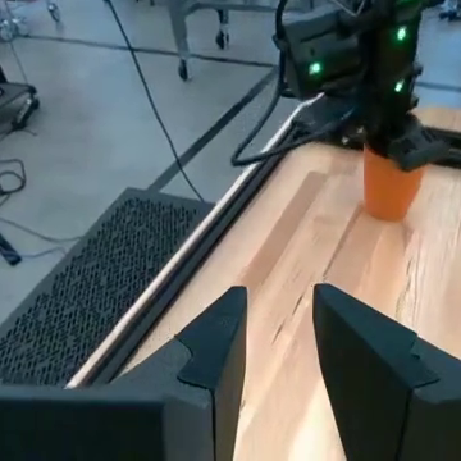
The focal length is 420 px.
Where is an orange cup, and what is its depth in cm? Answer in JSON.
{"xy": [389, 183], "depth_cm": 50.9}
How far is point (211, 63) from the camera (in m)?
3.109
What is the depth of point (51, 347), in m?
0.705
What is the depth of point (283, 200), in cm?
59.3
